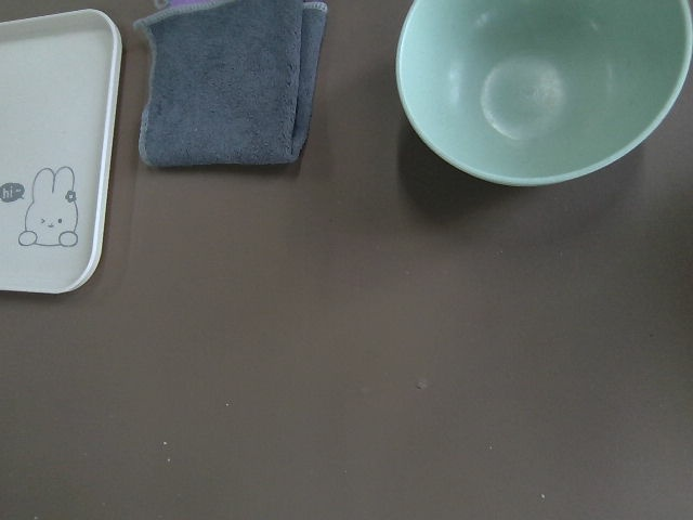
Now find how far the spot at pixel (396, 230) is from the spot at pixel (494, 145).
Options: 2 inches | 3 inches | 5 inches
3 inches
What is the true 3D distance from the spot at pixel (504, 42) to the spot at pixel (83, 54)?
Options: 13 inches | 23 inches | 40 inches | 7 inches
13 inches
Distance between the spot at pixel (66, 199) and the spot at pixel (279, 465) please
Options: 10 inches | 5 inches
10 inches
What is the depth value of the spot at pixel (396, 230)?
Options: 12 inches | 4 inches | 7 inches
12 inches
